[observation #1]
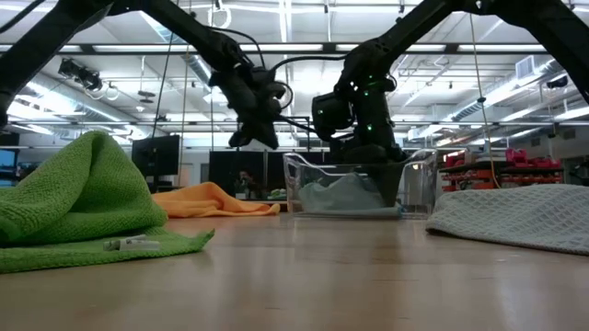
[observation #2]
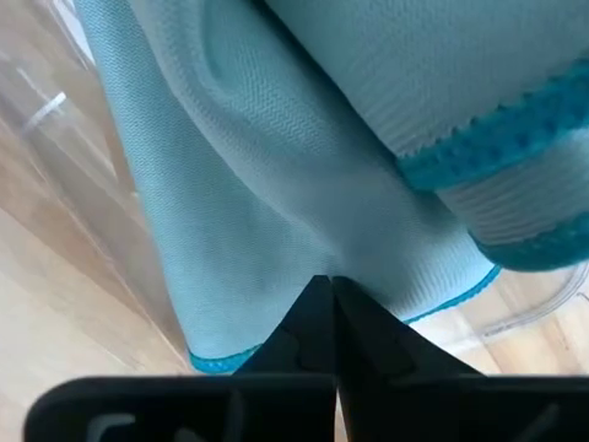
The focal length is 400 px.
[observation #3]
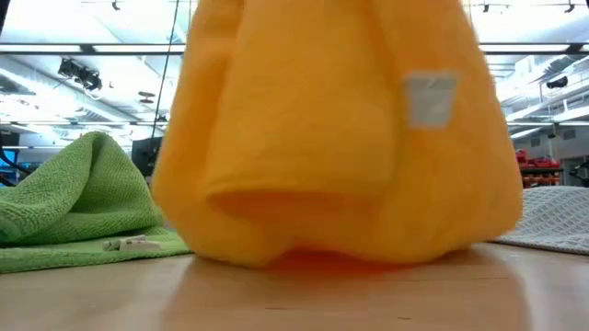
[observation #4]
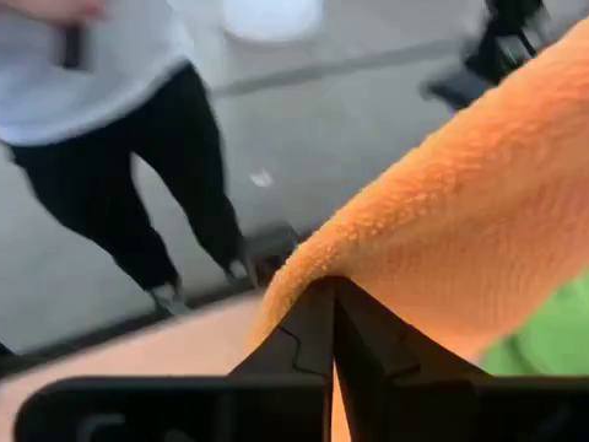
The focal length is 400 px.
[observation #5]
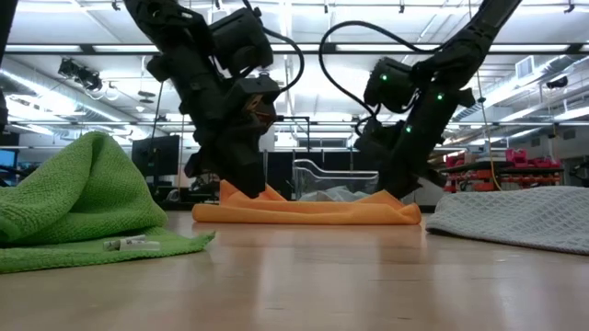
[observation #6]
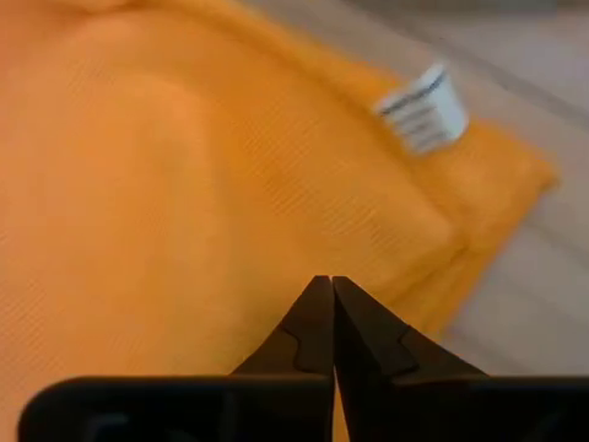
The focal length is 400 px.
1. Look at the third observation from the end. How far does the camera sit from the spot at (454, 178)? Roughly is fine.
approx. 9 cm
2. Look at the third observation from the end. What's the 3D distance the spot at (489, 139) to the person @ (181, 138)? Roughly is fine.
approx. 76 cm
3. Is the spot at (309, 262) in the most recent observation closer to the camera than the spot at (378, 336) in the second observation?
no
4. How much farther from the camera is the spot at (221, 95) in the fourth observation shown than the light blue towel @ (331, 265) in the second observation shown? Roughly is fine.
212 cm
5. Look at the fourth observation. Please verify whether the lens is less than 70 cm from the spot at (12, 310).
no
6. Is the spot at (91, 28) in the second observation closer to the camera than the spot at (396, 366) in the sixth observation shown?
no
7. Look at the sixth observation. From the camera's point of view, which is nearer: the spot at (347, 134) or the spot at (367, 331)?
the spot at (367, 331)
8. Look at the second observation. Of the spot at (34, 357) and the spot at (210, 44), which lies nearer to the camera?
the spot at (210, 44)
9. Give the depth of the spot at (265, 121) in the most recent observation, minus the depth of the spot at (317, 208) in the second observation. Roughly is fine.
3 cm
